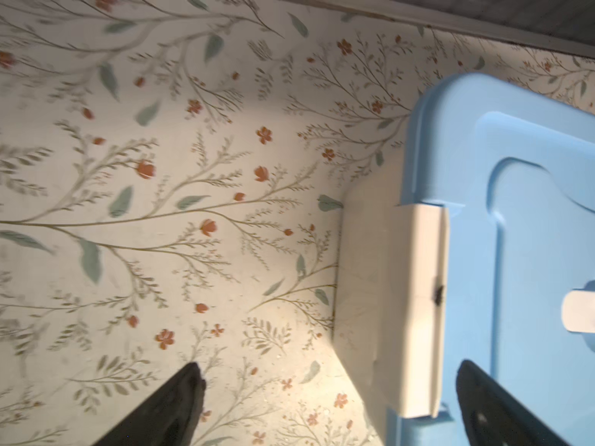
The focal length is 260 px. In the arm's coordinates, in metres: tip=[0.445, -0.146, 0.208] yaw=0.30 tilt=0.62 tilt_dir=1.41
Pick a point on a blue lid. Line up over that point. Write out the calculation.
Blue lid: pixel (569, 196)
Going straight down, the gripper lands at: (270, 295)
Gap right in the image ~ 0.161 m
Gap up in the image ~ 0.075 m
Image right, in the arm's axes = (cos(yaw), sin(yaw)) = (cos(0.30), sin(0.30)) = (0.955, 0.296)
Image up, in the arm's axes = (-sin(yaw), cos(yaw)) = (-0.296, 0.955)
Move = gap right * image right + gap up * image up = 0.161 * (0.955, 0.296) + 0.075 * (-0.296, 0.955) = (0.132, 0.119) m
Target = tip + move = (0.445, -0.146) + (0.132, 0.119) = (0.577, -0.027) m
Length of the move = sqrt(0.132**2 + 0.119**2) = 0.178 m
Lined up before the move (within 0.02 m)? 0.178 >= 0.02, so no
